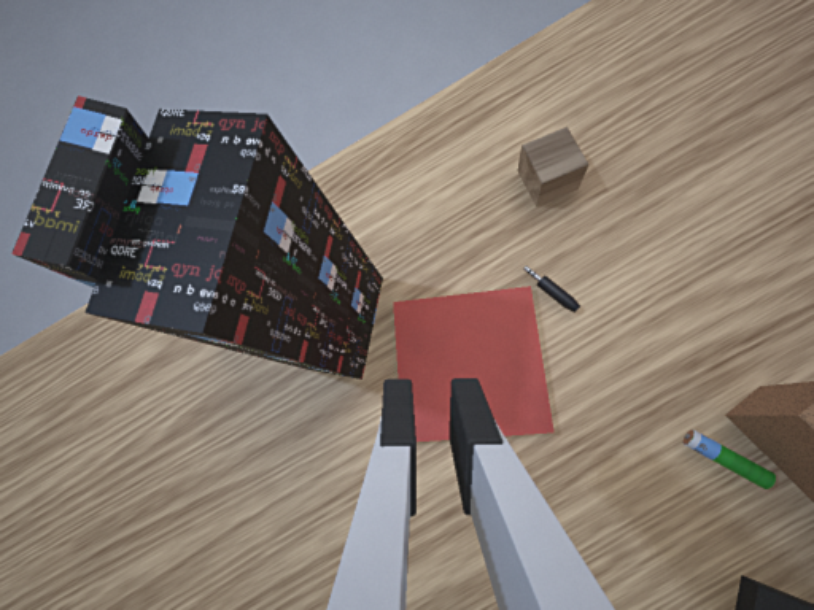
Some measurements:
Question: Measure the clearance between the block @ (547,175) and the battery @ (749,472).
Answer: 17.0 cm.

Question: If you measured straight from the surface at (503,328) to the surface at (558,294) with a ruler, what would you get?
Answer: 4.2 cm.

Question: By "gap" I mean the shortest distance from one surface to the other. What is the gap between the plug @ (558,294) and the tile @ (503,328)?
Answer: 0.4 cm.

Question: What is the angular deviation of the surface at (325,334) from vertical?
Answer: 0°.

